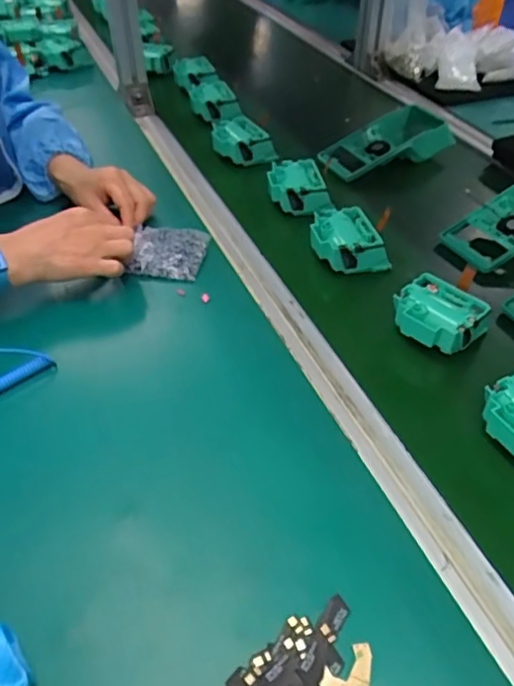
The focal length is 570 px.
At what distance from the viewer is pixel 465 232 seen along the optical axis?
2.320 feet

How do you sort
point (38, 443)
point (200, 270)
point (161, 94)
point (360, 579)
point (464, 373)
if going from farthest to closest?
point (161, 94) → point (200, 270) → point (464, 373) → point (38, 443) → point (360, 579)

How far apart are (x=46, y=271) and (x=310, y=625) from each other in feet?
1.320

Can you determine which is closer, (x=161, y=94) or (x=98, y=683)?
(x=98, y=683)

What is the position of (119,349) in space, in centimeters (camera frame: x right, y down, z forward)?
(-13.4, 0.6, 56.2)

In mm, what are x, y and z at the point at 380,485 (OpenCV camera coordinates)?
(94, 109, 434)

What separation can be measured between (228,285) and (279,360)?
0.412 ft

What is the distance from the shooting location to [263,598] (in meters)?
0.371

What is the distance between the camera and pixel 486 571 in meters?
0.383

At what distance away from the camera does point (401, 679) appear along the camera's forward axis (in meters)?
0.335

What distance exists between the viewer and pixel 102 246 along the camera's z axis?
0.568 meters

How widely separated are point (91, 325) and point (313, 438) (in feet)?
0.846

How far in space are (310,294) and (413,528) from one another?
0.320 m

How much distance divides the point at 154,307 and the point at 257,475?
0.228 meters

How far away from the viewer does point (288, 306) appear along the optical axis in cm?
58.7

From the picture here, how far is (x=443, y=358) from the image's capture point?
1.815 feet

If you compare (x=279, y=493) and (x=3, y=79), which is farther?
(x=3, y=79)

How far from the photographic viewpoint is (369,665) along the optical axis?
34.1 centimetres

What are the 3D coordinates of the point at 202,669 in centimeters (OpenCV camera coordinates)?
(-3.2, 19.2, 33.6)

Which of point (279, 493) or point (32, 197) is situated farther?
point (32, 197)

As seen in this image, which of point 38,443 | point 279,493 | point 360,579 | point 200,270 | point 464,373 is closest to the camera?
point 360,579

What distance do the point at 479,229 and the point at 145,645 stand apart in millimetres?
591

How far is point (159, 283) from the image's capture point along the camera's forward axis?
0.621 m
